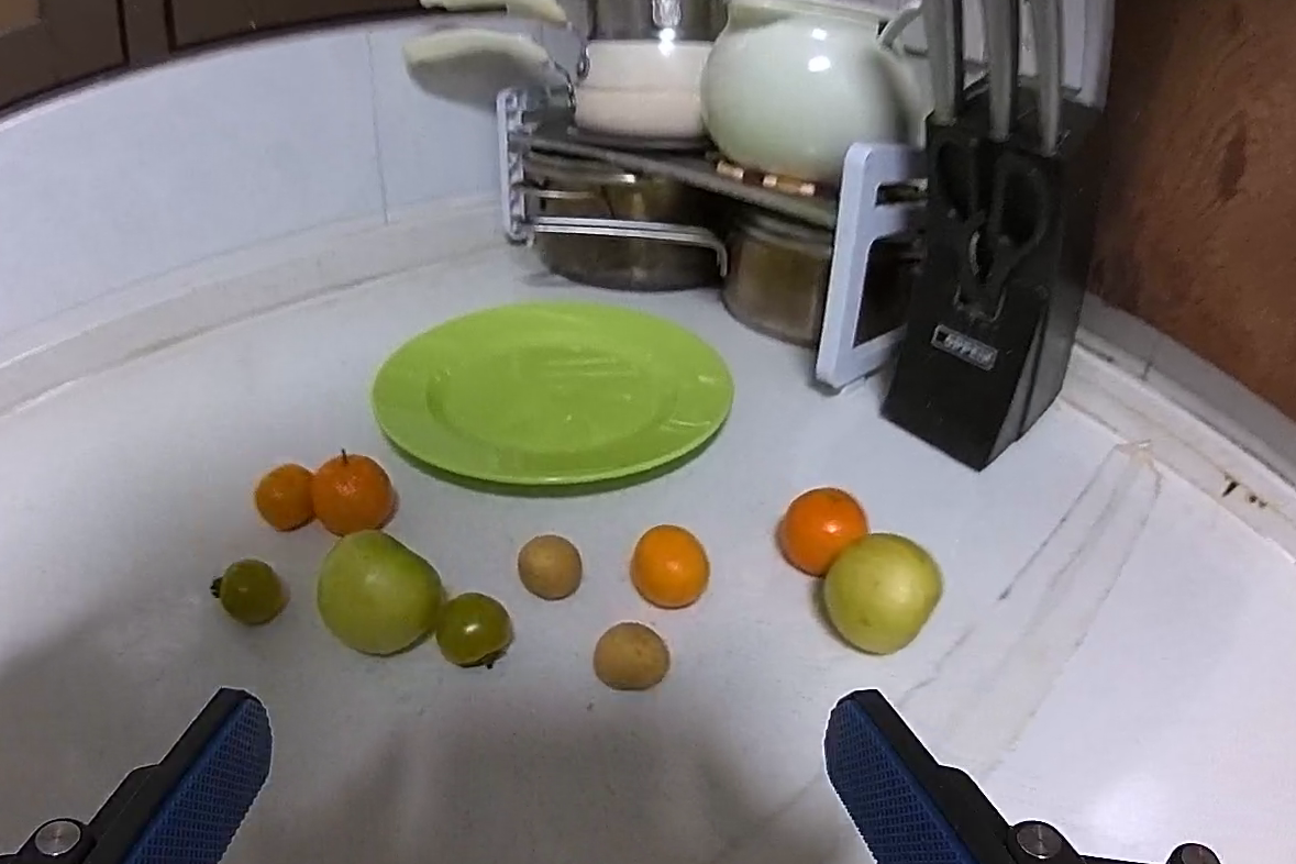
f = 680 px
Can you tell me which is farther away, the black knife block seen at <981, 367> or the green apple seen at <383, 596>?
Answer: The black knife block.
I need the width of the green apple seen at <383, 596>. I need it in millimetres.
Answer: 49 millimetres.
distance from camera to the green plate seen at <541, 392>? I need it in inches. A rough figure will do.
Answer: 17 inches.
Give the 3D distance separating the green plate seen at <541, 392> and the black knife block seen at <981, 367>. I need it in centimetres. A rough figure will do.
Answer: 27 centimetres.
